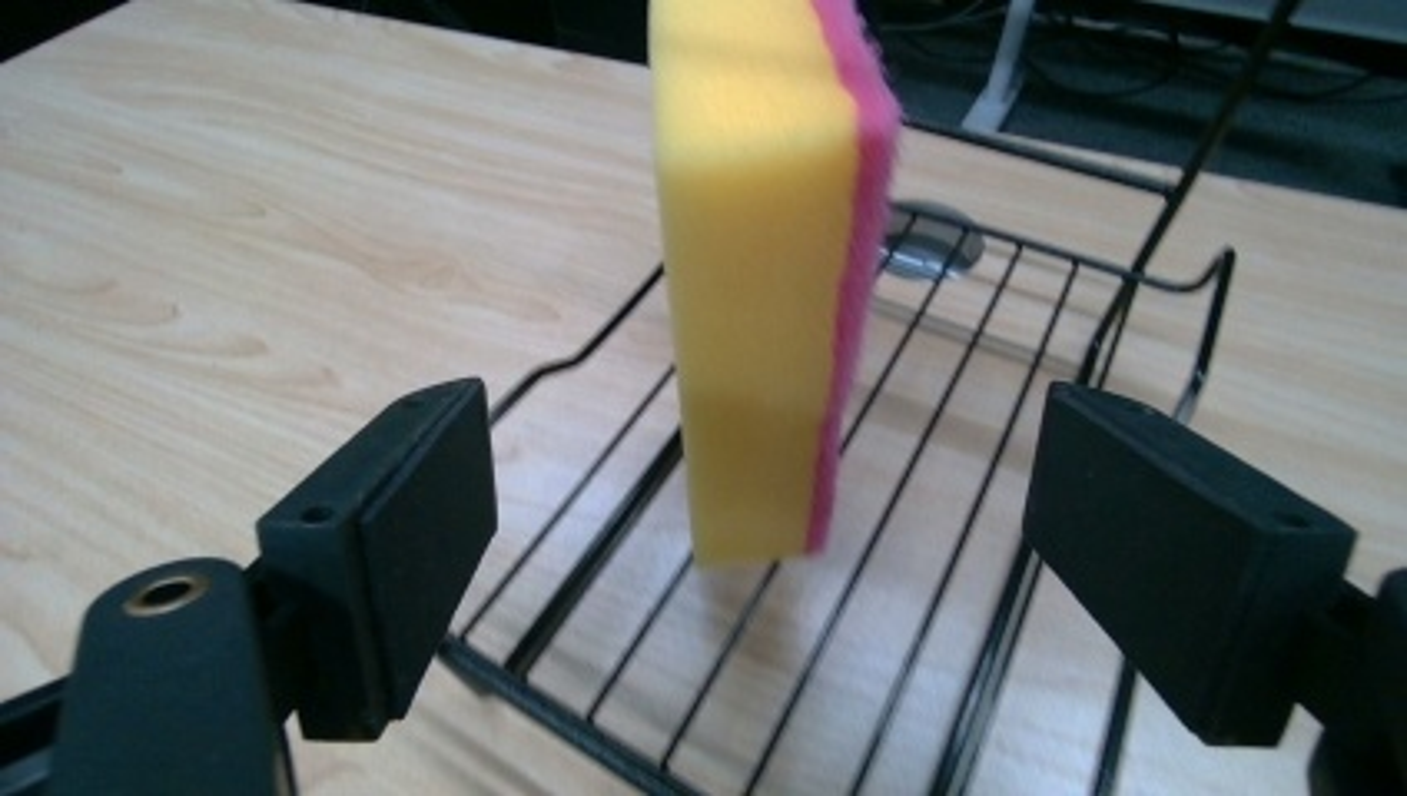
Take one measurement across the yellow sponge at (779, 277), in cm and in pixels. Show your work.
Physical size ≈ 2.8 cm
Endpoints: (669, 284), (875, 271)
Size in the image = sqrt((875 - 669)^2 + (284 - 271)^2) = 206 px
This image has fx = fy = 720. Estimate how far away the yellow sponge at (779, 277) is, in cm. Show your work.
Distance = focal length * physical size / size in the image = 720 * 2.8 / 206 = 9.8 cm
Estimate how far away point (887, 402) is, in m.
0.237
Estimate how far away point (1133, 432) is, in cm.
8.4
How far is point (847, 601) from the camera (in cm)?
19.6
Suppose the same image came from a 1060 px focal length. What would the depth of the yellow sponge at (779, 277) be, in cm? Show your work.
Distance = focal length * physical size / size in the image = 1060 * 2.8 / 206 = 14.4 cm
